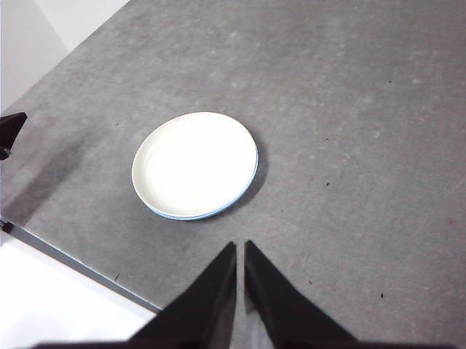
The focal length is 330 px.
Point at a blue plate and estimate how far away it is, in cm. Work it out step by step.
Location: (251, 171)
Opposite edges: (142, 201), (247, 130)
Size in pixels = sqrt((247 - 142)^2 + (201 - 130)^2) = 127 px
Physical size: about 20.1 cm
Distance = focal length * physical size / size in pixels = 330 * 20.1 / 127 = 52.2 cm
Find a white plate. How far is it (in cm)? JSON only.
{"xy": [193, 163], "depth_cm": 54.6}
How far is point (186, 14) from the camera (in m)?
0.860
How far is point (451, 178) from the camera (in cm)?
44.6
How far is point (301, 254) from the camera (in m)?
0.429
